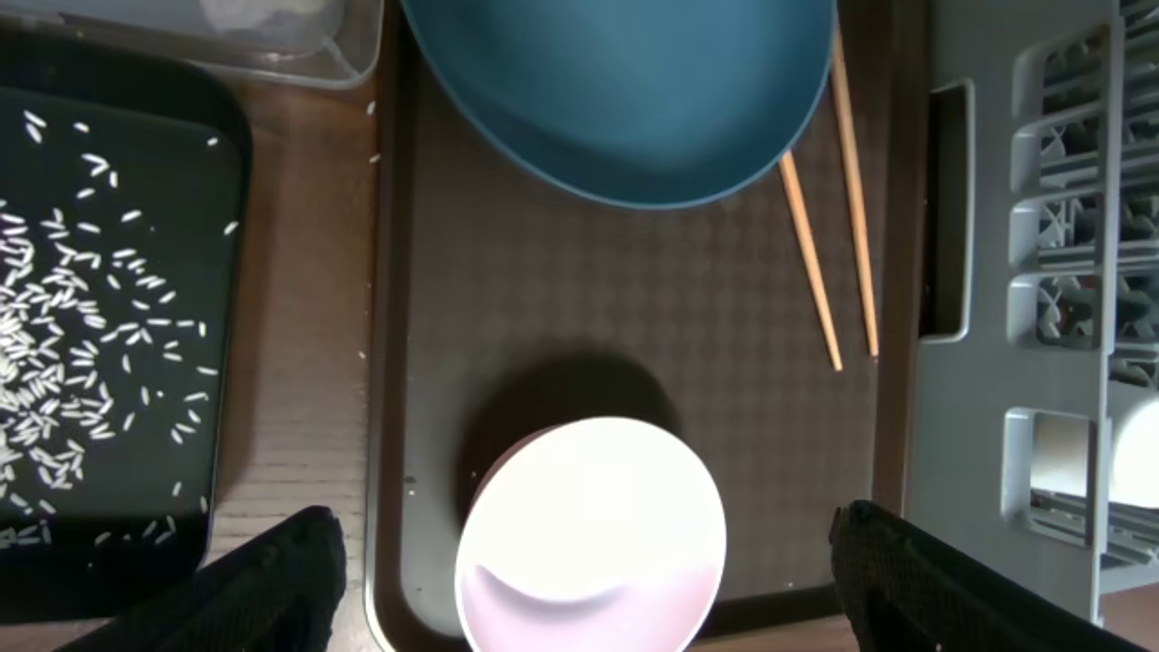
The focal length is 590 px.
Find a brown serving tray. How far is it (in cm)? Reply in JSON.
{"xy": [569, 308], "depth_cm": 28.5}
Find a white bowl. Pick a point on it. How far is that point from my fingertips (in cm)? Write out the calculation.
Where the fingertips would meet: at (578, 535), depth ≈ 9.5 cm
White bowl: at (589, 564), depth ≈ 28.1 cm
Ahead = object depth - fingertip depth = 28.1 - 9.5 = 18.6 cm
Right of the fingertips ≈ 0.3 cm
Down from the fingertips ≈ 8.0 cm
Distance = sqrt(ahead^2 + right^2 + down^2) = sqrt(18.6^2 + 0.3^2 + 8.0^2) = 20.2 cm
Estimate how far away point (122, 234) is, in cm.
22.2
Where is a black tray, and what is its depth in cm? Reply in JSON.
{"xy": [151, 105], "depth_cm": 22.0}
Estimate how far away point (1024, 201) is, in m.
0.302
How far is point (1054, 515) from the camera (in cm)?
29.8
